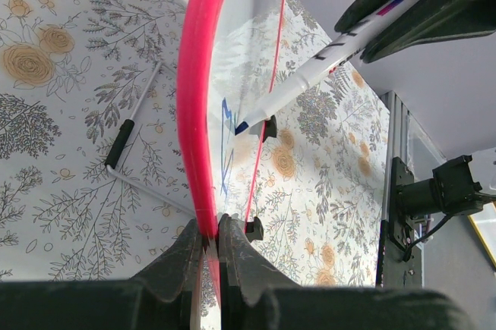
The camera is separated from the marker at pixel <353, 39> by 5.0 inches.
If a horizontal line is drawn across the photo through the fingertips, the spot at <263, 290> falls below it.
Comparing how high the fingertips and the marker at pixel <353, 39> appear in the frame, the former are lower.
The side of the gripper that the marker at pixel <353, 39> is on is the right.
